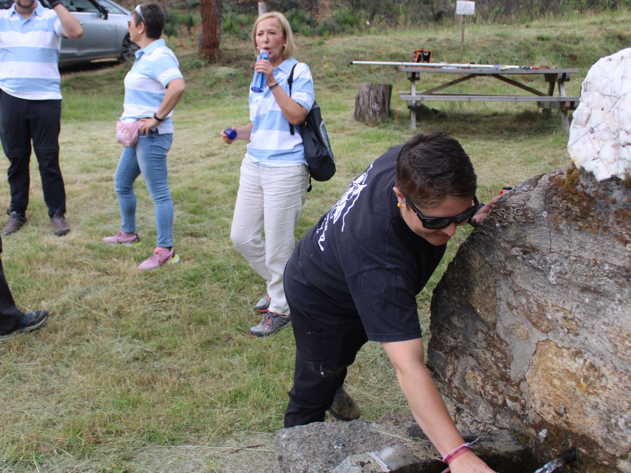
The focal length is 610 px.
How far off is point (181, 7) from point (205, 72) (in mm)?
7234

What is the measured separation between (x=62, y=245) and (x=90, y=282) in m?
0.72

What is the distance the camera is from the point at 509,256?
207 centimetres

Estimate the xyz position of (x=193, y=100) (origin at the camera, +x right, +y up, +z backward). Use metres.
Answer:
(-2.19, 2.46, -10.88)

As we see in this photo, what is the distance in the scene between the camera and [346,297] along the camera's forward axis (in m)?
2.08

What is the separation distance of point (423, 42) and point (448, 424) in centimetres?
1207

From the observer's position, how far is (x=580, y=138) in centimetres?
186

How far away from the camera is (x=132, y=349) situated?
11.4 feet

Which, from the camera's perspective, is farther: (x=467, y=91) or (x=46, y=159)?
(x=467, y=91)

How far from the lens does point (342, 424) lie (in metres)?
2.37

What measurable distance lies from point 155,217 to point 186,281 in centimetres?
119

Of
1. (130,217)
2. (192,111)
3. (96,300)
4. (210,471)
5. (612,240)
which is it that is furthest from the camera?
(192,111)

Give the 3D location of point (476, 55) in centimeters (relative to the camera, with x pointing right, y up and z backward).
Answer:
(312, 353, -1191)

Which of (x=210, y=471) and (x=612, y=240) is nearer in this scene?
(x=612, y=240)

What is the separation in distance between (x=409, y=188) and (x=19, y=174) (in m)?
4.21

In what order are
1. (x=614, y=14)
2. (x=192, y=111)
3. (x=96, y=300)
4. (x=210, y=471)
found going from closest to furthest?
(x=210, y=471), (x=96, y=300), (x=192, y=111), (x=614, y=14)

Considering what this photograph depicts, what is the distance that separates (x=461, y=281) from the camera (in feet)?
7.45

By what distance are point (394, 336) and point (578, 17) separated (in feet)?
49.1

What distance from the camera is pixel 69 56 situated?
11.2m

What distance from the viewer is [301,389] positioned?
2435 millimetres

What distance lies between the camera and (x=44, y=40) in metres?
4.56

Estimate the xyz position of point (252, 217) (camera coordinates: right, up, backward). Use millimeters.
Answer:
(-351, 104, -3397)
